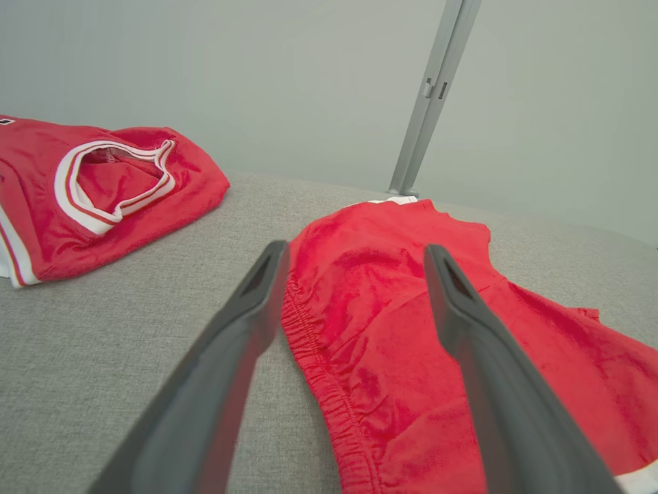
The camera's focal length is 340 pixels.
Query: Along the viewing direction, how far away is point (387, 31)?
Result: It's roughly 59.8 cm from the lens.
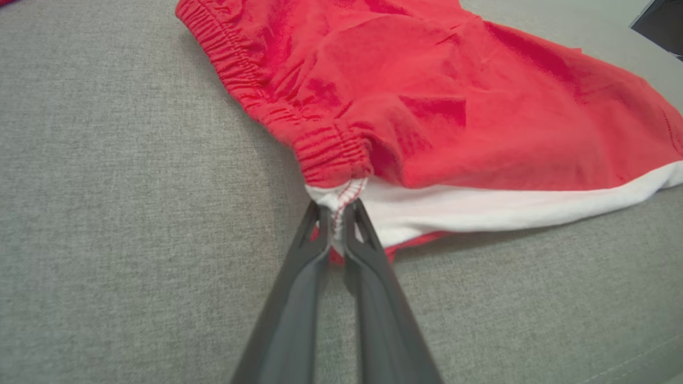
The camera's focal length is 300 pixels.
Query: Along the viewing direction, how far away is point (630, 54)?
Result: It's roughly 35.5 cm from the lens.
